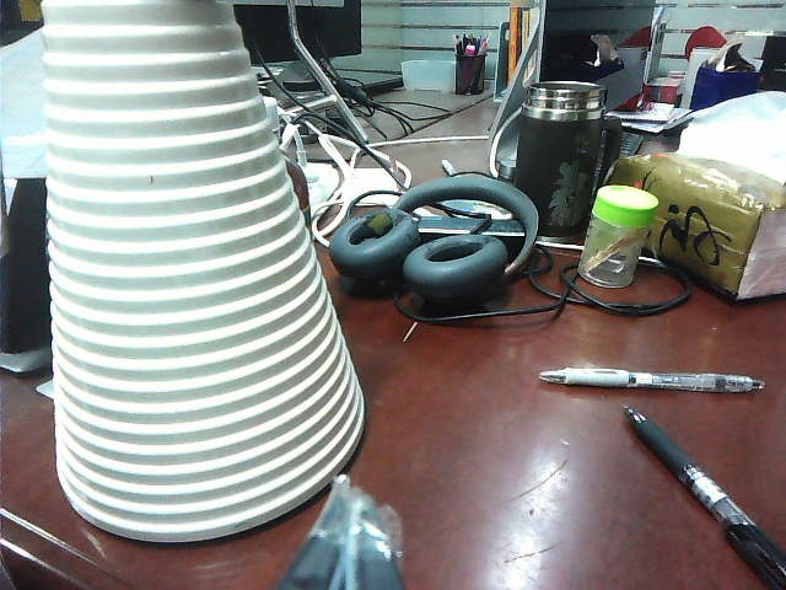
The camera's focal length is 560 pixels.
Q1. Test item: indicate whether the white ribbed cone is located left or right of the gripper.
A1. left

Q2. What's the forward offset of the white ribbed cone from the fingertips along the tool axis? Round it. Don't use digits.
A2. fourteen centimetres

